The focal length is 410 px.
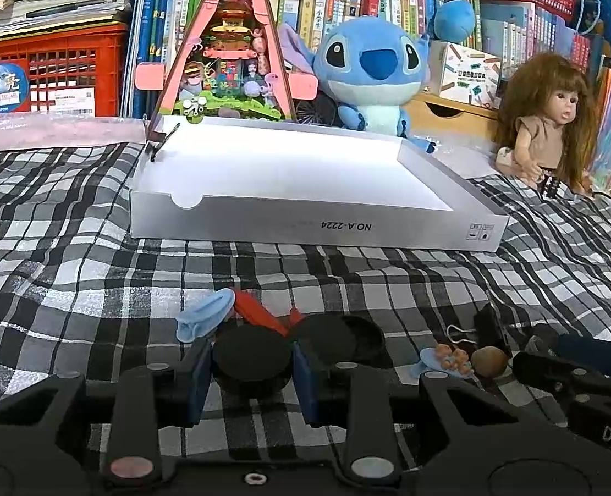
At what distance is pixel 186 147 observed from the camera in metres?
0.42

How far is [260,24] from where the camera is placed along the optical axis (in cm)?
42.0

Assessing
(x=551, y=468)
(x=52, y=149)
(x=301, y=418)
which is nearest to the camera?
(x=551, y=468)

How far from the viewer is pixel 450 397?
0.288 feet

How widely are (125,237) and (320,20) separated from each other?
0.48m

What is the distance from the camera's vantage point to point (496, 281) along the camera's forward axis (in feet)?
0.96

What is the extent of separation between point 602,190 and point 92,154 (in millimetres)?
821

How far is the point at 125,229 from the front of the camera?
0.862 feet

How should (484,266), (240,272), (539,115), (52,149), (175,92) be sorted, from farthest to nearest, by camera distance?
(539,115), (175,92), (52,149), (484,266), (240,272)

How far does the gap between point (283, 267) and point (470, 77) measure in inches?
21.65

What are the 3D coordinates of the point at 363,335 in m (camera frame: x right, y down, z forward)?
(0.030, 0.044, 0.204)

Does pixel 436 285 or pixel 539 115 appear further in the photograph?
pixel 539 115

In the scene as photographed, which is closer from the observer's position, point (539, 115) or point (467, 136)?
point (539, 115)

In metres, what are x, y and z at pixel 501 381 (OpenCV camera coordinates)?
(0.112, 0.073, 0.204)

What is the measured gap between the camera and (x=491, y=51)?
63.2 cm

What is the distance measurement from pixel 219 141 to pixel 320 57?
6.97 inches

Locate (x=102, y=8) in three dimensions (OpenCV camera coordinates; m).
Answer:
(-0.245, -0.305, 0.406)

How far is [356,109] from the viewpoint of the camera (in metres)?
0.52

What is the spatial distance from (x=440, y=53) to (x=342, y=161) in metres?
0.32

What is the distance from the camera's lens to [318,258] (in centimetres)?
27.5

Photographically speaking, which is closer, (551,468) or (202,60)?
(551,468)

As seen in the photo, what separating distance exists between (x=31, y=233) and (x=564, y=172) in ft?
2.40

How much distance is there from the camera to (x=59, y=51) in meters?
0.43
